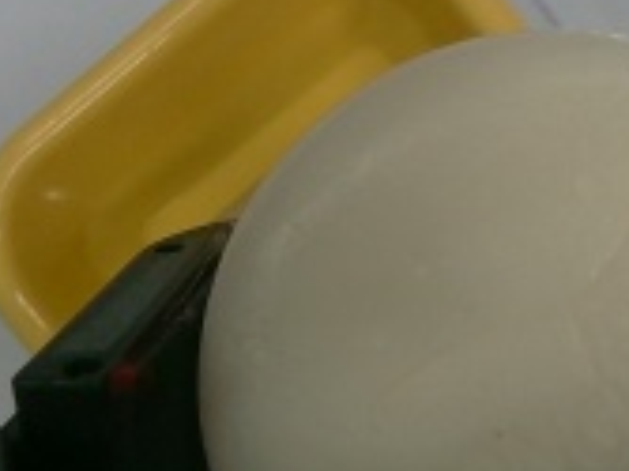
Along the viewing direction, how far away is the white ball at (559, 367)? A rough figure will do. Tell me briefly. The camera sees the white ball at (559, 367) at a depth of 6 cm.
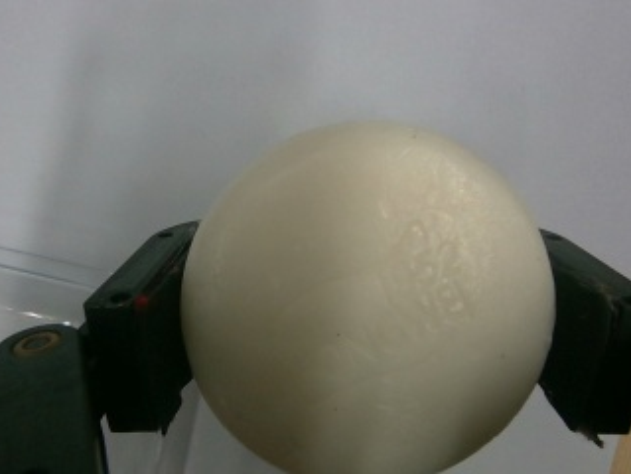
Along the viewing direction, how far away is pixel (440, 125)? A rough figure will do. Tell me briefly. The camera sees pixel (440, 125) at a depth of 12 cm.
